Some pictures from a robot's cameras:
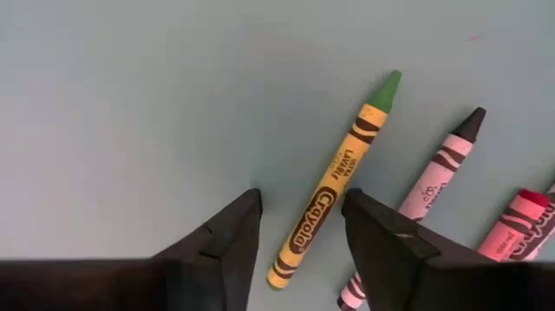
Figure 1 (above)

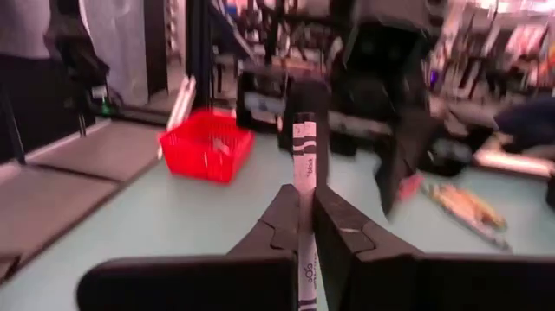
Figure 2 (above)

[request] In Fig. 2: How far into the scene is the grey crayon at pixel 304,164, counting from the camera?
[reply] approximately 10.1 centimeters
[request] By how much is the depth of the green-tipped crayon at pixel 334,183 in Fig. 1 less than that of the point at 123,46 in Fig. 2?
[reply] 227.0 centimeters
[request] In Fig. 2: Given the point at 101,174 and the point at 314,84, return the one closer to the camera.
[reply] the point at 314,84
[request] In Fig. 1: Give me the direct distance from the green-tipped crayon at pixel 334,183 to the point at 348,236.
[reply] approximately 2.2 centimeters
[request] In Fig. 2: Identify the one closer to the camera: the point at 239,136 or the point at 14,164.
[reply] the point at 239,136
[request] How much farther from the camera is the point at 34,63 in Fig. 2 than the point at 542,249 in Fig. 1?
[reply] 168.2 centimeters
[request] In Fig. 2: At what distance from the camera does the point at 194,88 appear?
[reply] approximately 49.0 centimeters
